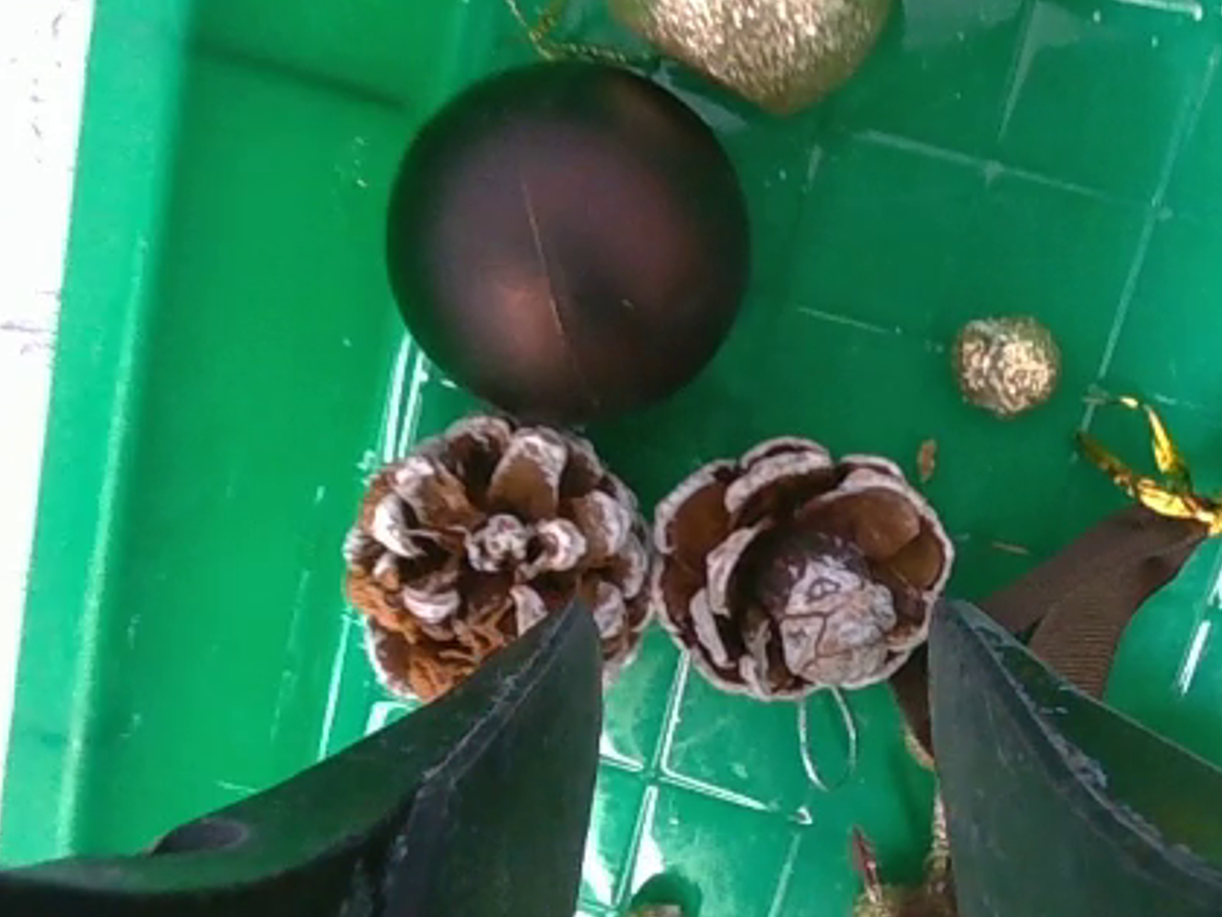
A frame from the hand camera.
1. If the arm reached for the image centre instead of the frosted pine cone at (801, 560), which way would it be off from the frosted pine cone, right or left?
left
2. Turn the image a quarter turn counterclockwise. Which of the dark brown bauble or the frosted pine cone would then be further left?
the dark brown bauble
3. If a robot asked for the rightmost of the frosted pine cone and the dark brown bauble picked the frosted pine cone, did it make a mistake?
no
